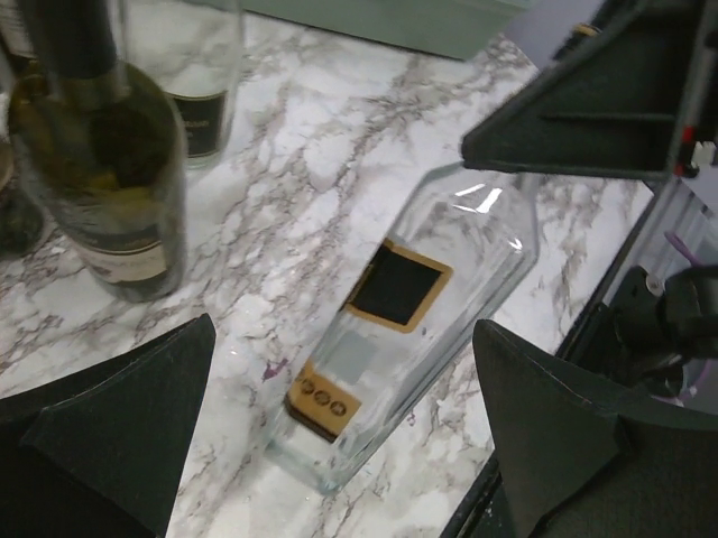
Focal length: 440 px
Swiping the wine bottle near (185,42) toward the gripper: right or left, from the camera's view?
right
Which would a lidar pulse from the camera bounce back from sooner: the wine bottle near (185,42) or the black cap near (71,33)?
the black cap
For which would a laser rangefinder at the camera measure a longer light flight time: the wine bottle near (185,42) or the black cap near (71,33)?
the wine bottle
